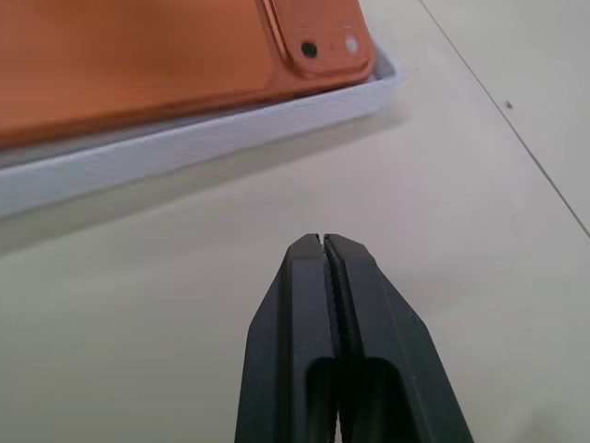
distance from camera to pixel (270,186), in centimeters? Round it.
Somewhere near 14 centimeters.
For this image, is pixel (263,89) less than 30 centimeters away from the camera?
yep
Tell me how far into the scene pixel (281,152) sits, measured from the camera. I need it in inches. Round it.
The camera is 6 inches from pixel (281,152).
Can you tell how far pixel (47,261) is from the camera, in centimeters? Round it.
Approximately 11 centimeters.
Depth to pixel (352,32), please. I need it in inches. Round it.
Pixel (352,32) sits about 7 inches away.
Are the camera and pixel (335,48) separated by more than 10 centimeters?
yep
